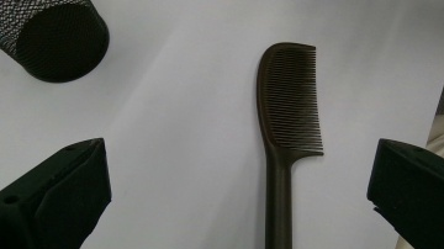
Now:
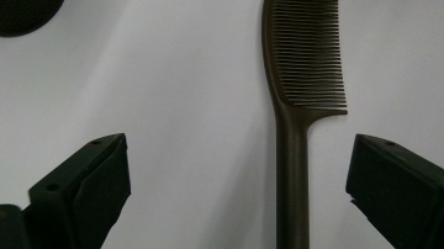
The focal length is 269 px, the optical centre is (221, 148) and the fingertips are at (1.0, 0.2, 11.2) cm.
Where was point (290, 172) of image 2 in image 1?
[277, 201]
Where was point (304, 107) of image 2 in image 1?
[288, 148]
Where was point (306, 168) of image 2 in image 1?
[290, 198]
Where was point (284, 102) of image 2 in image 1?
[272, 143]
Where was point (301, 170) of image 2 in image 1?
[286, 200]
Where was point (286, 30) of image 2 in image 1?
[275, 82]
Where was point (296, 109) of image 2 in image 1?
[282, 149]
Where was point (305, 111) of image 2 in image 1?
[289, 151]
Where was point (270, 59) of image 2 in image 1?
[262, 107]
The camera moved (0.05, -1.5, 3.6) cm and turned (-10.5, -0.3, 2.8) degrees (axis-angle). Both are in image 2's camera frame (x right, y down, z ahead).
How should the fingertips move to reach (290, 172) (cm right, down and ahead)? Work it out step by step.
In image 1: (277, 201)
Lens distortion: small
With the camera's turn undone = (277, 201) rotated by (10.5, 0.3, -2.8) degrees = (279, 148)
Parallax in y = 148 − 172 = -24 px
Pixels from centre = 148 − 148 = 0 px
Depth = (focal length × move down − pixels from centre × move ahead) ÷ parallax = (269 × (-1.5) − 0 × 3.6) ÷ (-24) = (-403.5 − 0) ÷ (-24) = -403.5 ÷ (-24) = 16.8 cm
Right of the camera = (x − centre x) × depth ÷ focal length = (290 − 221) × 16.8 ÷ 269 = 4.3 cm
Down from the camera = (y − centre y) × depth ÷ focal length = (172 − 148) × 16.8 ÷ 269 = 1.5 cm
Offset = (right, down, depth) − fingertips = (4.3, 1.5, 16.8) − (1.0, 0.2, 11.2) = (3.3, 1.3, 5.6) cm
Between the fingers? no
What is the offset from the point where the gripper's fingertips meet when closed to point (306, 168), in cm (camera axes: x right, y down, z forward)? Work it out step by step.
In image 1: (290, 198)
Lens distortion: small
With the camera's turn undone = (290, 198) rotated by (10.5, 0.3, -2.8) degrees = (292, 145)
Parallax in y = 145 − 168 = -23 px
Pixels from centre = 145 − 148 = -3 px
Depth = (focal length × move down − pixels from centre × move ahead) ÷ parallax = (269 × (-1.5) − (-3) × 3.6) ÷ (-23) = (-403.5 − (-10.8)) ÷ (-23) = -392.7 ÷ (-23) = 17.1 cm
Right of the camera = (x − centre x) × depth ÷ focal length = (306 − 221) × 17.1 ÷ 269 = 5.4 cm
Down from the camera = (y − centre y) × depth ÷ focal length = (168 − 148) × 17.1 ÷ 269 = 1.3 cm
Offset = (right, down, depth) − fingertips = (5.4, 1.3, 17.1) − (1.0, 0.2, 11.2) = (4.4, 1.1, 5.9) cm
Between the fingers? no
